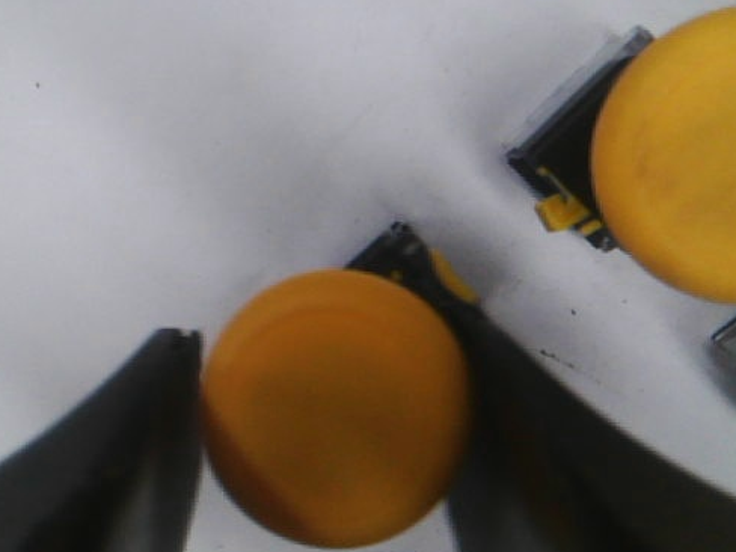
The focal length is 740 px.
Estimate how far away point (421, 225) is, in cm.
17.1
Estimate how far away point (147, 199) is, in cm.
17.7
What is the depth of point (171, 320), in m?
0.180
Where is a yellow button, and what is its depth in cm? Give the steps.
Position in the image: (696, 168)
Opposite edges: (696, 18), (696, 293)
Span in pixels = 293 - 18 = 275 px
Physical span ≈ 3.5 cm
Distance = focal length * physical span / span in pixels = 740 * 3.5 / 275 = 9.4 cm
